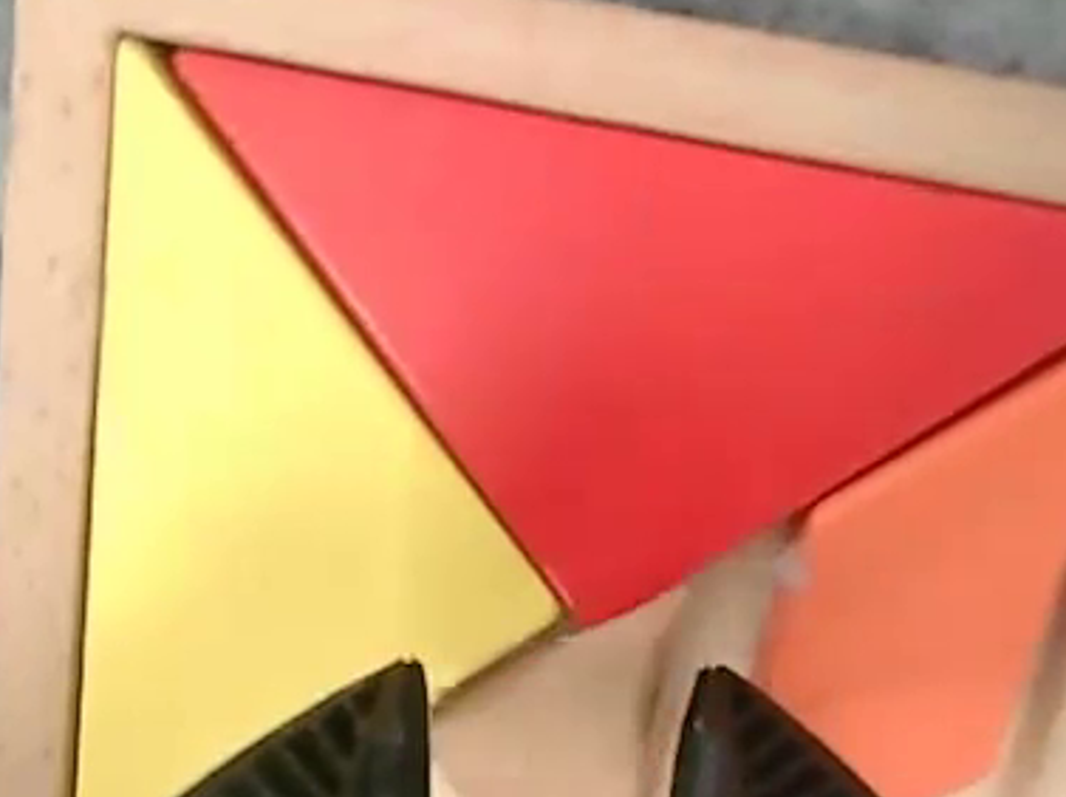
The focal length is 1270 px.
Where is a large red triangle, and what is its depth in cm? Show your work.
Position in the image: (660, 337)
Opposite edges: (610, 613), (696, 143)
Span in the image = √((696 - 610)² + (613 - 143)²) = 478 px
True span ≈ 4.8 cm
Distance from the camera = focal length × true span / span in the image = 1270 × 4.8 / 478 = 12.8 cm
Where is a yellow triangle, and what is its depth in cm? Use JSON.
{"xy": [289, 535], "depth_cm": 13.6}
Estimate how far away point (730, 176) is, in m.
0.12
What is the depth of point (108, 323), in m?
0.13
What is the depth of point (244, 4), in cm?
12.3
